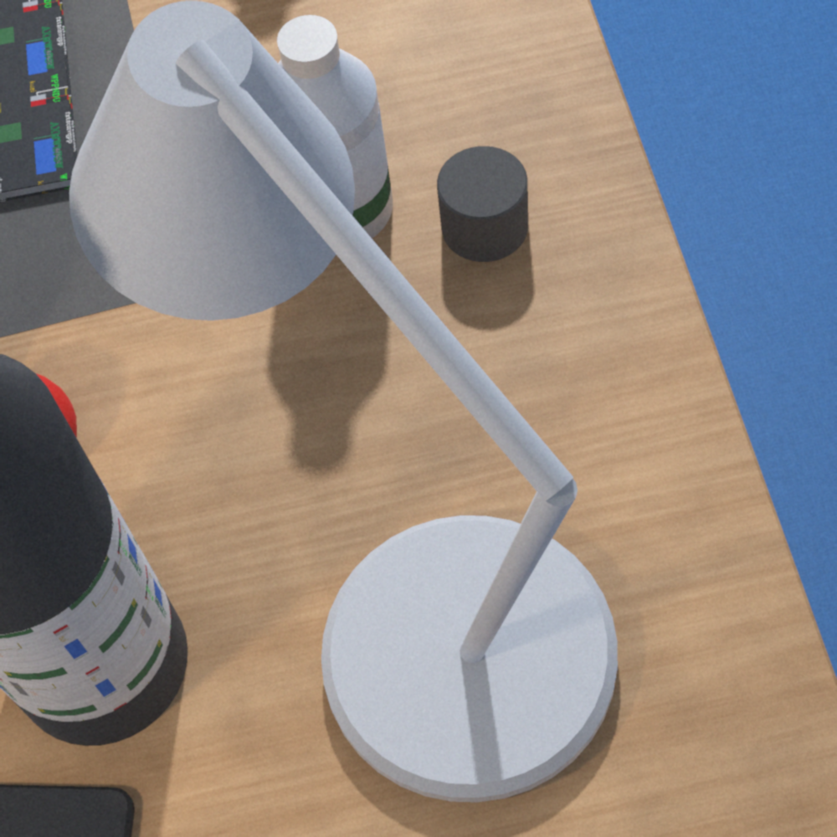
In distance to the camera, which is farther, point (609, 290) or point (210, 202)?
point (609, 290)

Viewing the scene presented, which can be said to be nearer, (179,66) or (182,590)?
(179,66)

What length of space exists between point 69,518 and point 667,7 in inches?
66.54

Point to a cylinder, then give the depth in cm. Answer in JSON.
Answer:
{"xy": [483, 203], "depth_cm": 85.3}

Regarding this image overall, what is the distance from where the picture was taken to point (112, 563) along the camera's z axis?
25.80 inches

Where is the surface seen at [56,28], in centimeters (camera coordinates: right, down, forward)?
(-22.5, -24.2, 98.0)

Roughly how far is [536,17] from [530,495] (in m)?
0.323

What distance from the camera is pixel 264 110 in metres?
0.519

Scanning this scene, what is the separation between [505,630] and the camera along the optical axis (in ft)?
2.507

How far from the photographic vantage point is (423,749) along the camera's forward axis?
740 mm

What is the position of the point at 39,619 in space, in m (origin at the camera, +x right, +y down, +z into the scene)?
(-0.151, 0.080, 0.631)

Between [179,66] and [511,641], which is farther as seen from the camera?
[511,641]

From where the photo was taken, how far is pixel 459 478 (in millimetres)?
825

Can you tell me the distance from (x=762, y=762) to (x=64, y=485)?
1.175ft

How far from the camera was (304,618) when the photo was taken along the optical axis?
794mm

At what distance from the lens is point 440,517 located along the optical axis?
0.815m

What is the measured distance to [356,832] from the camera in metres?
0.742

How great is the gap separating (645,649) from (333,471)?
0.187 meters
